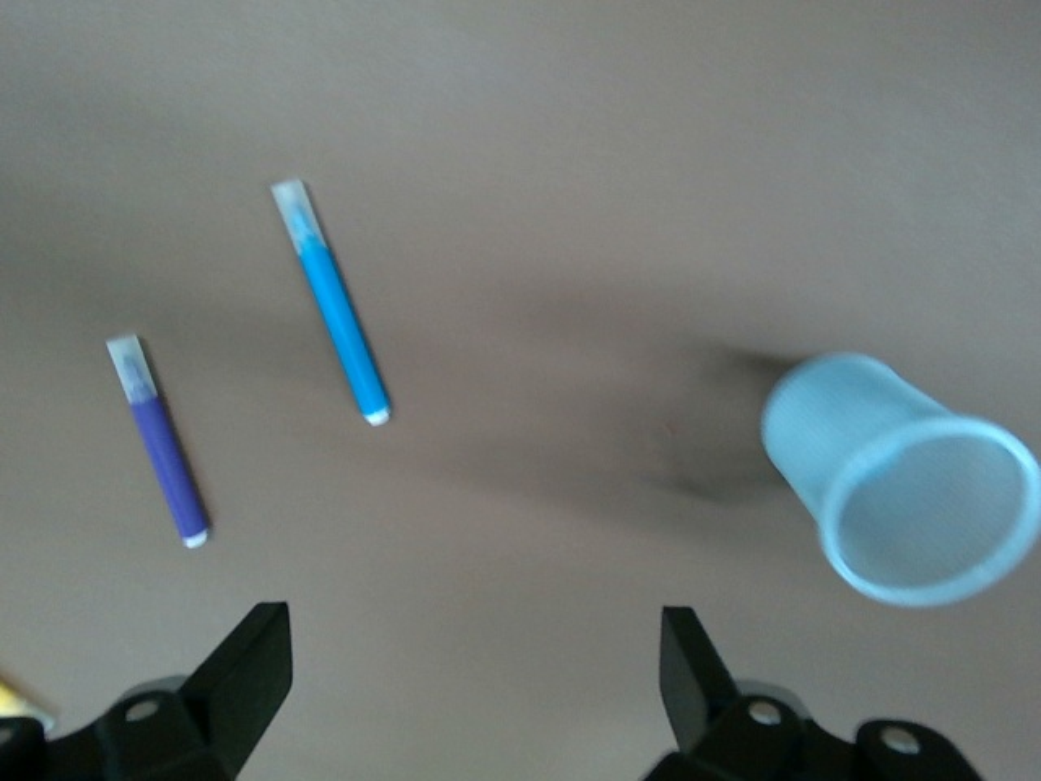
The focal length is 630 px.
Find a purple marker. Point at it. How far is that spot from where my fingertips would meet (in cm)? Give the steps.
Where the fingertips would meet: pixel (482, 622), depth: about 16.4 cm
Purple marker: pixel (160, 441), depth: about 36.0 cm
Ahead = object depth - fingertip depth = 36.0 - 16.4 = 19.6 cm
Right of the fingertips: about -19.9 cm
Down from the fingertips: about -3.2 cm
Distance = sqrt(ahead^2 + right^2 + down^2) = sqrt(19.6^2 + (-19.9)^2 + (-3.2)^2) = 28.1 cm
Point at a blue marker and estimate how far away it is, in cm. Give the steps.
Pixel: (332, 306)
Edge pixels: (285, 181), (382, 423)
Size in the image = sqrt((382 - 285)^2 + (423 - 181)^2) = 261 px
True size: about 13.5 cm
Depth = focal length * true size / size in the image = 630 * 13.5 / 261 = 32.6 cm
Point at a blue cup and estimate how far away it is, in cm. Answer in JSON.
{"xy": [903, 482], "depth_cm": 33.5}
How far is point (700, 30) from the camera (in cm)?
28.8
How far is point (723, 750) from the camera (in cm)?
9.5
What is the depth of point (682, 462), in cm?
36.5
